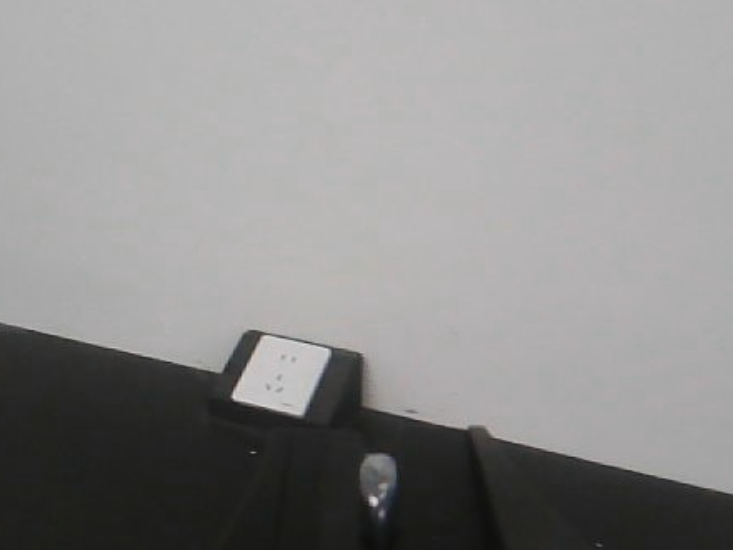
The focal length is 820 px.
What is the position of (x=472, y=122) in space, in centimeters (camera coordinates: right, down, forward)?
(9.9, -14.4, 77.1)

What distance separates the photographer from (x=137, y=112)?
0.92 metres

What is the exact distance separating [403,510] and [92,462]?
79.2 cm

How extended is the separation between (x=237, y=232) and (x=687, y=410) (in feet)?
1.65

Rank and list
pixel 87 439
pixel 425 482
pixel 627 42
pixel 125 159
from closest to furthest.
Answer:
pixel 425 482
pixel 627 42
pixel 87 439
pixel 125 159

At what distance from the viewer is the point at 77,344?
1068 mm

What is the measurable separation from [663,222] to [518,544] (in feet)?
2.28

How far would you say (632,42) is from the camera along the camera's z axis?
0.69 m

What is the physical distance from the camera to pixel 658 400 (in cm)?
79.3

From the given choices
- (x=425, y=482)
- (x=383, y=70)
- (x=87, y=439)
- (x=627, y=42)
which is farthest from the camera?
(x=87, y=439)

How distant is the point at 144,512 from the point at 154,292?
315 millimetres

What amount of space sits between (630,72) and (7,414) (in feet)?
2.38

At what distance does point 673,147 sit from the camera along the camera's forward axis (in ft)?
2.33

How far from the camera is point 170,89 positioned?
34.99 inches

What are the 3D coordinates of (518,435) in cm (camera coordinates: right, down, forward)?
(16.1, 17.1, 86.9)

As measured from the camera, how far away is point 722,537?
0.74 metres

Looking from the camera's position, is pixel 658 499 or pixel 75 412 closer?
pixel 658 499

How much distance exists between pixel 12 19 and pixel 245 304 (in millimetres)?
416

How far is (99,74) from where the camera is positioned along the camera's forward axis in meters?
0.92

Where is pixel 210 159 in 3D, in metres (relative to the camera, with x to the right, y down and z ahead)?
(-0.170, -0.126, 0.899)

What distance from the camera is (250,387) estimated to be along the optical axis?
2.933ft

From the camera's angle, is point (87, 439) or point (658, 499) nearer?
point (658, 499)

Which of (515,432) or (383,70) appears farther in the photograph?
(515,432)
